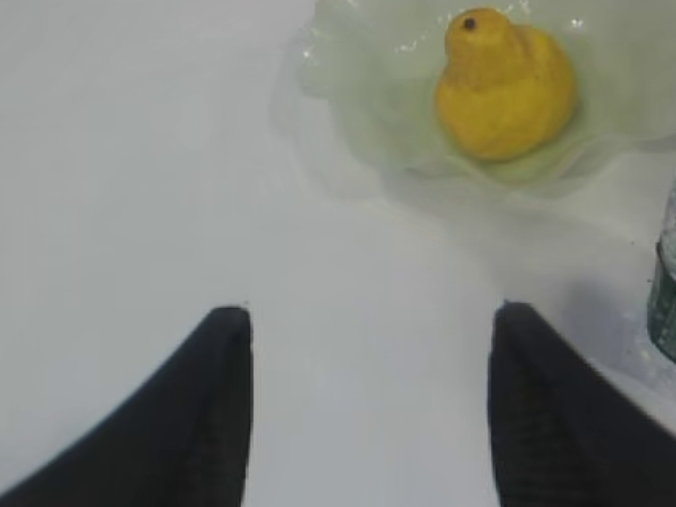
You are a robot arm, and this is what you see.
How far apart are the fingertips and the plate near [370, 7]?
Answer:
14.9 inches
